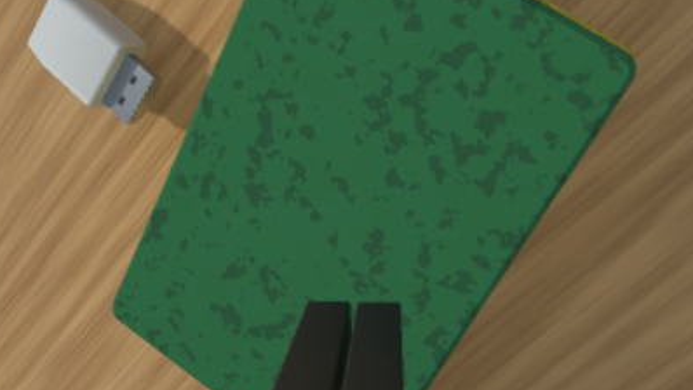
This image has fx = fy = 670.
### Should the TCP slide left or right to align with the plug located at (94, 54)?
Left.

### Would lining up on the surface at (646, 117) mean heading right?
Yes.

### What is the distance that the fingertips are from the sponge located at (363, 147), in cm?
3.2 cm.

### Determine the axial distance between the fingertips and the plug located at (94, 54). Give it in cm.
7.1 cm.

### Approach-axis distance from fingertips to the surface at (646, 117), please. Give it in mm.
45 mm.

